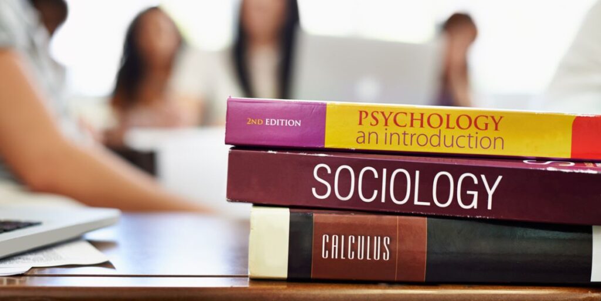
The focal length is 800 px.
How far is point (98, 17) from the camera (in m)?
2.766
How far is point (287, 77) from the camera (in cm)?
233.5
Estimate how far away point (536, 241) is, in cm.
72.1
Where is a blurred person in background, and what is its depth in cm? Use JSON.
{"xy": [149, 78], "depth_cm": 239.7}
